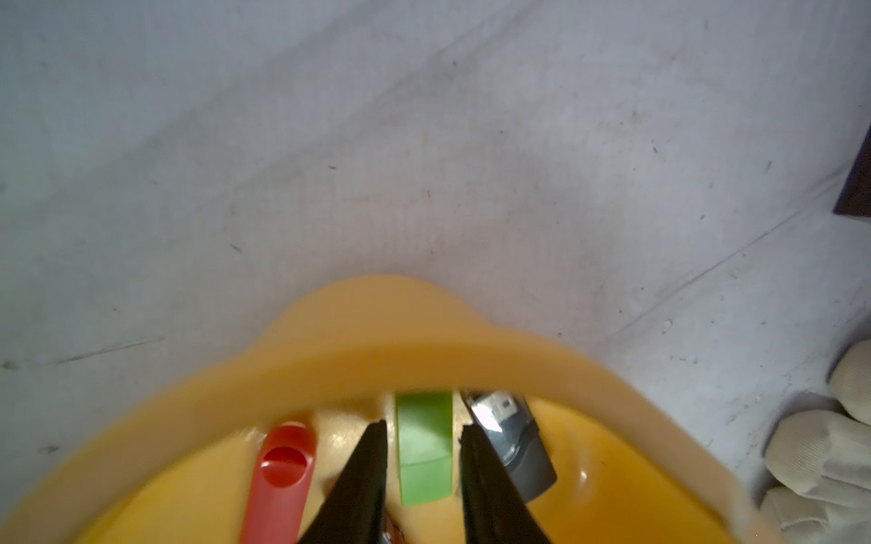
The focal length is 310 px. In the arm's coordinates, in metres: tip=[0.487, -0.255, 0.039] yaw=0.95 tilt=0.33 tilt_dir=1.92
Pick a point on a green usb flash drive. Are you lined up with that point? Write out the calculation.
Green usb flash drive: pixel (423, 448)
Where the gripper would land: (430, 439)
Error right in the image ~ -0.002 m
Error up in the image ~ -0.003 m
Image right, in the arm's axes = (cos(yaw), sin(yaw)) = (cos(0.95), sin(0.95)) = (0.582, 0.813)
Image up, in the arm's axes = (-sin(yaw), cos(yaw)) = (-0.813, 0.582)
Move = error right * image right + error up * image up = -0.002 * (0.582, 0.813) + (-0.003) * (-0.813, 0.582) = (0.001, -0.003) m
Goal = tip + move = (0.487, -0.255) + (0.001, -0.003) = (0.488, -0.258) m
Distance to move = sqrt(0.001**2 + (-0.003)**2) = 0.003 m
Lined up (within 0.02 m)? 0.003 < 0.02, so yes
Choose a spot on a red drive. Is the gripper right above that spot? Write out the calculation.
Red drive: pixel (283, 470)
Where the gripper would land: (430, 439)
Error right in the image ~ -0.045 m
Error up in the image ~ -0.008 m
Image right, in the arm's axes = (cos(yaw), sin(yaw)) = (cos(0.95), sin(0.95)) = (0.582, 0.813)
Image up, in the arm's axes = (-sin(yaw), cos(yaw)) = (-0.813, 0.582)
Move = error right * image right + error up * image up = -0.045 * (0.582, 0.813) + (-0.008) * (-0.813, 0.582) = (-0.020, -0.041) m
Goal = tip + move = (0.487, -0.255) + (-0.020, -0.041) = (0.467, -0.296) m
Distance to move = sqrt((-0.020)**2 + (-0.041)**2) = 0.046 m
Lined up (within 0.02 m)? 0.046 >= 0.02, so no
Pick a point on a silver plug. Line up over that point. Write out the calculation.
Silver plug: pixel (508, 437)
Where the gripper would land: (430, 439)
Error right in the image ~ 0.028 m
Error up in the image ~ -0.007 m
Image right, in the arm's axes = (cos(yaw), sin(yaw)) = (cos(0.95), sin(0.95)) = (0.582, 0.813)
Image up, in the arm's axes = (-sin(yaw), cos(yaw)) = (-0.813, 0.582)
Move = error right * image right + error up * image up = 0.028 * (0.582, 0.813) + (-0.007) * (-0.813, 0.582) = (0.022, 0.019) m
Goal = tip + move = (0.487, -0.255) + (0.022, 0.019) = (0.509, -0.236) m
Distance to move = sqrt(0.022**2 + 0.019**2) = 0.029 m
Lined up before moving (within 0.02 m)? 0.029 >= 0.02, so no
